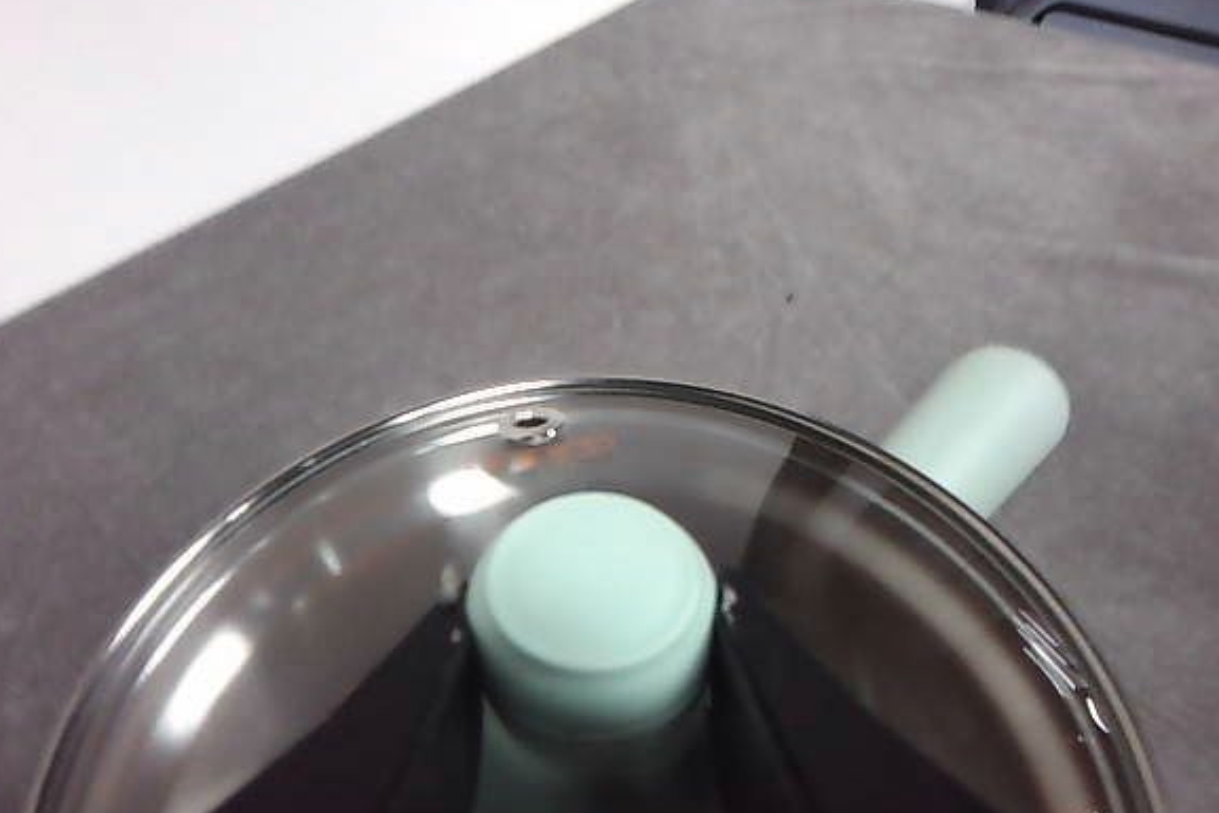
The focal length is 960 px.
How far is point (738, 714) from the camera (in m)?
0.09
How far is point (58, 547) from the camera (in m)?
0.35
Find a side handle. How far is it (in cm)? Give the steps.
Pixel: (981, 425)
Endpoints: (936, 379), (1036, 467)
Apparent size = √((1036 - 936)² + (467 - 379)²) = 133 px
Real size ≈ 3.1 cm
Distance = focal length · real size / apparent size = 960 · 3.1 / 133 = 22.4 cm
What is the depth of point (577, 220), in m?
0.51
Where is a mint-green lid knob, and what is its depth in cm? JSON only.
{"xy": [594, 611], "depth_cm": 11.0}
